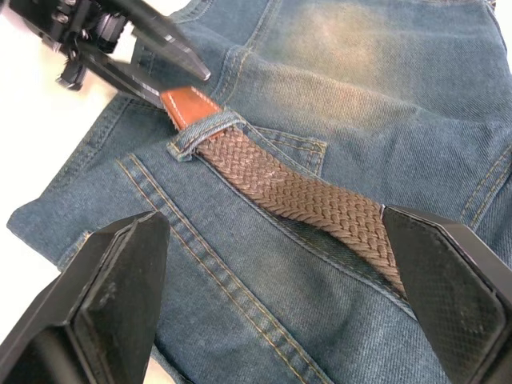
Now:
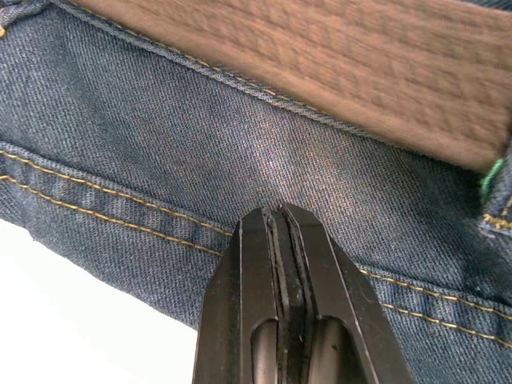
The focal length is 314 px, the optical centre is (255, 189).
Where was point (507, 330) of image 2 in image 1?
out of view
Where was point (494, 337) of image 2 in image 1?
out of view
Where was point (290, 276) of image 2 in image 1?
on the gripper
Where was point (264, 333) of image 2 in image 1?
on the gripper
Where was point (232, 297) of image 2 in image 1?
on the gripper
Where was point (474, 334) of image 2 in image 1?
out of view
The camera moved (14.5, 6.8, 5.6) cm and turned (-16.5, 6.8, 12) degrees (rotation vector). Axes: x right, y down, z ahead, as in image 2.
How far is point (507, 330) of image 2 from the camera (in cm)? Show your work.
Same point in image 1: out of view, so can't triangulate
Estimated depth ~ 8.6 cm
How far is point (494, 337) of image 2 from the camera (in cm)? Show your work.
Same point in image 1: out of view, so can't triangulate
Estimated depth ~ 8.7 cm
